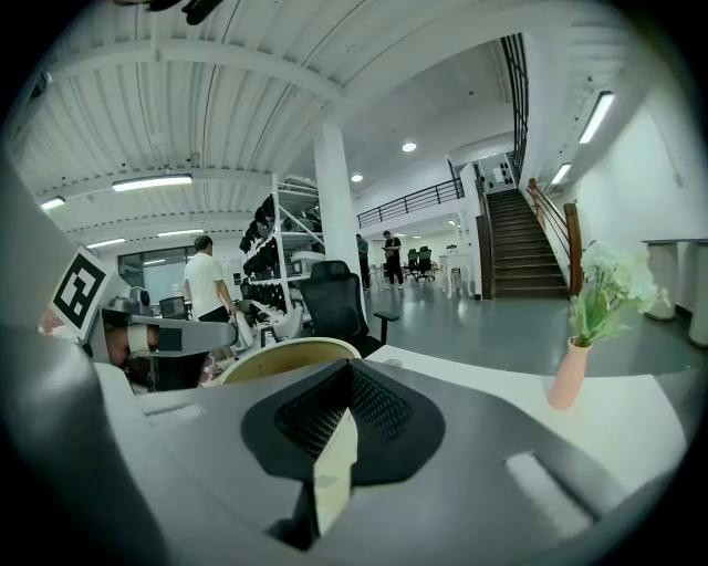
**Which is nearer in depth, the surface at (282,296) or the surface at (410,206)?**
The surface at (282,296)

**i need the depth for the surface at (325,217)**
1.54 m

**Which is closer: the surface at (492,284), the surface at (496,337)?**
The surface at (496,337)

